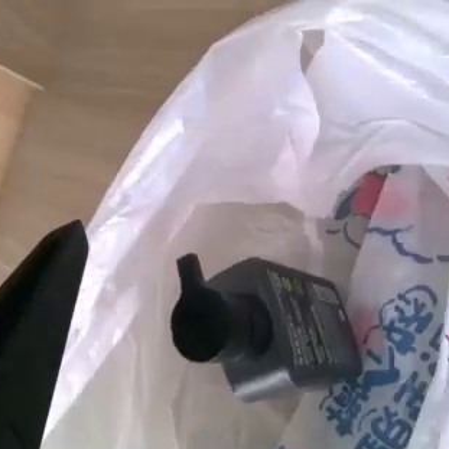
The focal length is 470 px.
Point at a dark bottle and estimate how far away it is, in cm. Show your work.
Pixel: (259, 319)
Edge pixels: (263, 397), (269, 261)
Size in the image = √((269 − 263)² + (397 − 261)²) = 136 px
True size ≈ 6.2 cm
Distance = focal length × true size ÷ size in the image = 470 × 6.2 ÷ 136 = 21.4 cm
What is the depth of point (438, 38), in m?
0.157
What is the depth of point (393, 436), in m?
0.253
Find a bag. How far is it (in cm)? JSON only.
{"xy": [334, 136], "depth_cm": 24.0}
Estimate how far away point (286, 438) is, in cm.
28.6
